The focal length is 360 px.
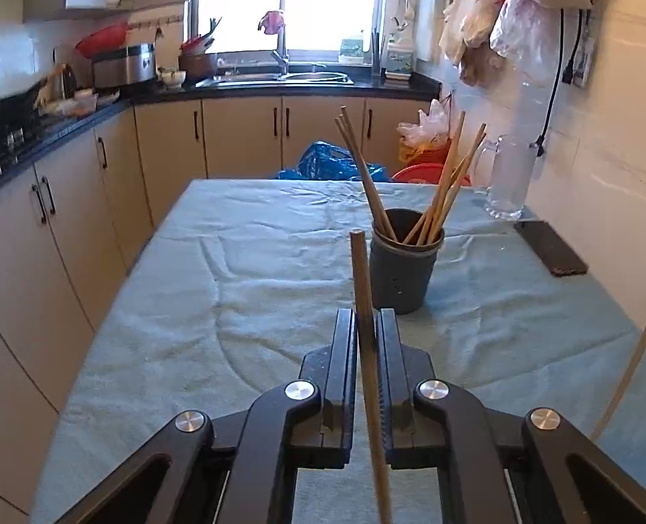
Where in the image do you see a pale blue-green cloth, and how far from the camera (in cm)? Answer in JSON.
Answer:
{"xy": [266, 281], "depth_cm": 45.9}

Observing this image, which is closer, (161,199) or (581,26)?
(581,26)

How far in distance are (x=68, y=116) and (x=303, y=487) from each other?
1.50m

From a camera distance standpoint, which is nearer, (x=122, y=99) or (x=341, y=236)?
(x=341, y=236)

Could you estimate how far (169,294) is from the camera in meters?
0.43

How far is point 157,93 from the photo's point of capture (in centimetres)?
140.9

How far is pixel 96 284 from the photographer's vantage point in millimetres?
1227

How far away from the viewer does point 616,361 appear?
0.32 m

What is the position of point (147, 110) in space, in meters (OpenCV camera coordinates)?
(-0.842, -0.676, 1.418)

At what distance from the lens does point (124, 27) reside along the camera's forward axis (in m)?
1.48

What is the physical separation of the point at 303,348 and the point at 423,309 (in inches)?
6.06

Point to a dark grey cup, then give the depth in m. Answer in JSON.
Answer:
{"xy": [406, 266], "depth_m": 0.372}

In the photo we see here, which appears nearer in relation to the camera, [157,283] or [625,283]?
[157,283]

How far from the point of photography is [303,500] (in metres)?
0.23

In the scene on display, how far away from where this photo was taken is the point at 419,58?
159.0 centimetres

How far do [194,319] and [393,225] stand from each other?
0.26 m

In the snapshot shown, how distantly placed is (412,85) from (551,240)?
134.6 cm

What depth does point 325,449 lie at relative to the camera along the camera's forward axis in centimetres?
7.0

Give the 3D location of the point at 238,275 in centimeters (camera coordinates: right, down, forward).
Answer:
(-11.2, 1.8, 46.7)
